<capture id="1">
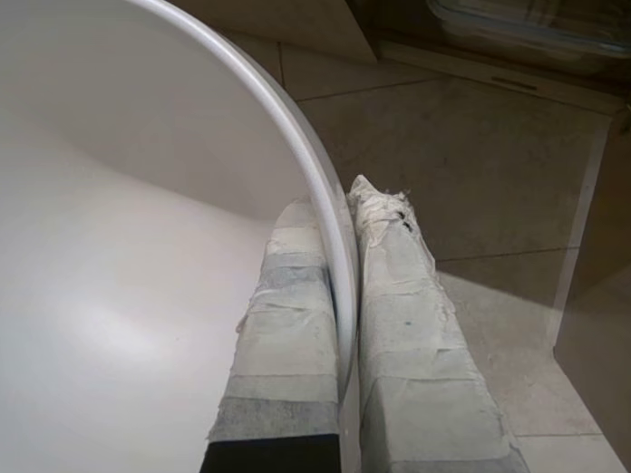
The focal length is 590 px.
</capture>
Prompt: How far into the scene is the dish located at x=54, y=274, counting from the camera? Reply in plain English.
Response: I'd estimate 6.3 in.

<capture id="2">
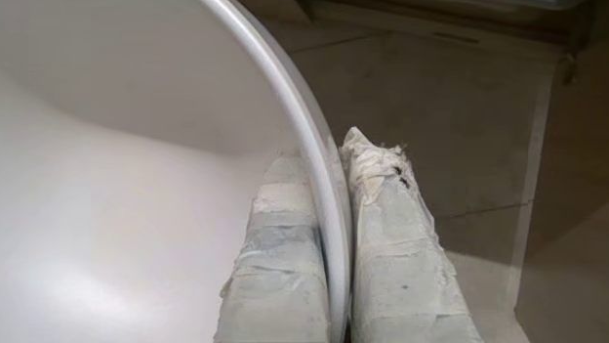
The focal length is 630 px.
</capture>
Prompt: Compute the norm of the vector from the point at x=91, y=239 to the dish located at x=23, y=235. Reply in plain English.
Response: Around 0.7 in.

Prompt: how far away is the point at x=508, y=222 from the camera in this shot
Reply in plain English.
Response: Roughly 42.8 in from the viewpoint.

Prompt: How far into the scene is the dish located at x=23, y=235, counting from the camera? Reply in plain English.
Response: Around 6.4 in.

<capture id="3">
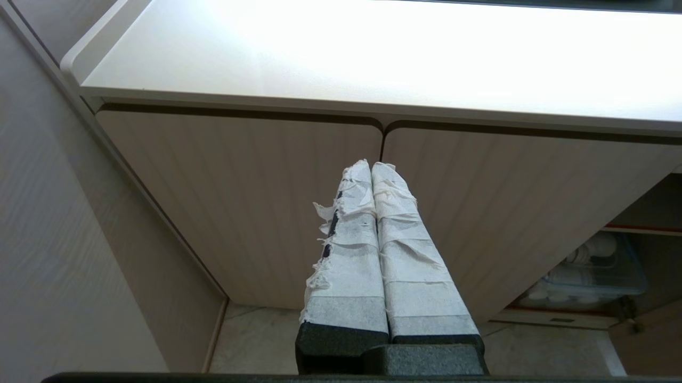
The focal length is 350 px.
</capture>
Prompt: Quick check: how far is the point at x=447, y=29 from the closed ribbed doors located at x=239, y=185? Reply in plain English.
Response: Roughly 16.9 in in a straight line.

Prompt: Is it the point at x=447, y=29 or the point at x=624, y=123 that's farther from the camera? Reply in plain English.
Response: My answer is the point at x=447, y=29.

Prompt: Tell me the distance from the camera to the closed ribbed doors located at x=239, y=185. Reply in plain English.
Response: Approximately 24.0 in.

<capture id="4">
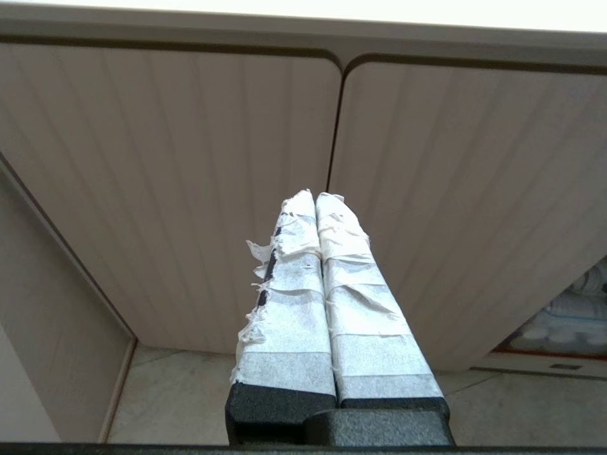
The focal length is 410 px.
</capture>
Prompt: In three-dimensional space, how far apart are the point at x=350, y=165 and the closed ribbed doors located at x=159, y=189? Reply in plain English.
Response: That's roughly 10.2 in.

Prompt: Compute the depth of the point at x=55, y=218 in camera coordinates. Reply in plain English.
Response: Depth: 24.4 in.

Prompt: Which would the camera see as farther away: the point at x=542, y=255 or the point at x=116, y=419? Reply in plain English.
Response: The point at x=116, y=419 is farther.

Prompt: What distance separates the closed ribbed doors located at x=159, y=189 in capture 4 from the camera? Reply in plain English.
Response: About 21.7 in.

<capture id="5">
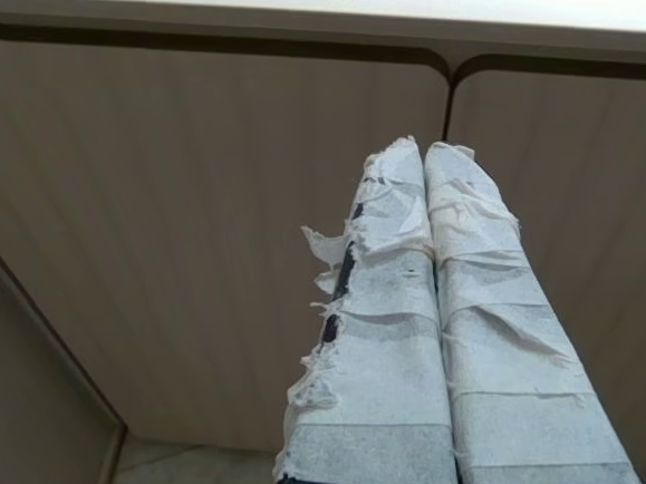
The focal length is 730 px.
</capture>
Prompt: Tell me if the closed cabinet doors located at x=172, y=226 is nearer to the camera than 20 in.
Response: No.

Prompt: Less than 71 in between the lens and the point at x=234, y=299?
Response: Yes.

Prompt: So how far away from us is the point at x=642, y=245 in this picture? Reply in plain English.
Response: It's 23.7 in away.

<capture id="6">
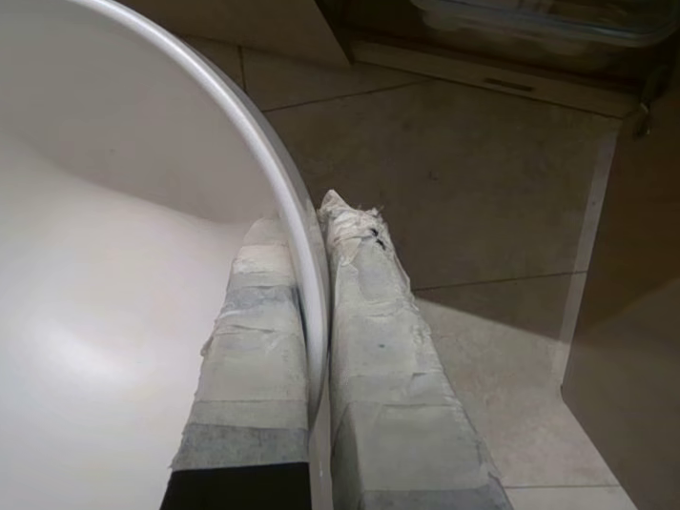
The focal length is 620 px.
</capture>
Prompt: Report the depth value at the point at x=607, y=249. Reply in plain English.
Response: 35.0 in from the camera.

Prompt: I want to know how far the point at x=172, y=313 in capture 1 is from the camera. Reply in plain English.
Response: 6.5 in from the camera.

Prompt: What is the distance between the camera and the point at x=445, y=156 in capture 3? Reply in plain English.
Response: It's 20.0 in away.

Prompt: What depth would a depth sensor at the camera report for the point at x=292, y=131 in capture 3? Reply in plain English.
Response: Depth: 19.3 in.

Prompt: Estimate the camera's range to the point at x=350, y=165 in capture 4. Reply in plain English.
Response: Around 19.6 in.

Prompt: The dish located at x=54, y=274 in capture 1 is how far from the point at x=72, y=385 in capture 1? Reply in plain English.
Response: 1.2 in or so.

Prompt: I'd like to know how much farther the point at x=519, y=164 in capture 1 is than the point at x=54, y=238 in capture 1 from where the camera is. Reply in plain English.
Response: Close to 35.7 in.

